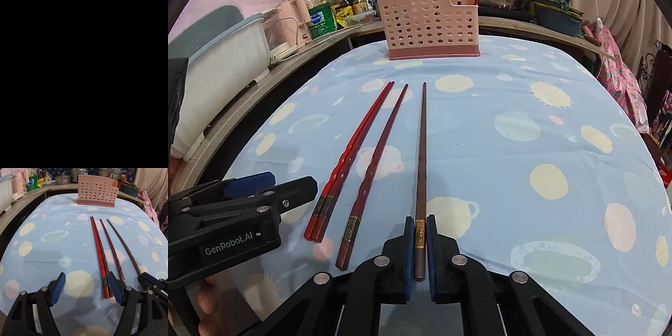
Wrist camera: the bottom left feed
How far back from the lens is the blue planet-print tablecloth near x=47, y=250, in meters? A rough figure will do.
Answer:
0.17 meters
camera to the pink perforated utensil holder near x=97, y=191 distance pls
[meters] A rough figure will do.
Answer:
0.26 meters
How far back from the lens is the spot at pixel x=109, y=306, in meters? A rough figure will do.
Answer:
0.11 meters
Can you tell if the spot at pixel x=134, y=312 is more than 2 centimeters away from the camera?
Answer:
Yes
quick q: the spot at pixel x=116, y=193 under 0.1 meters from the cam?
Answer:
No
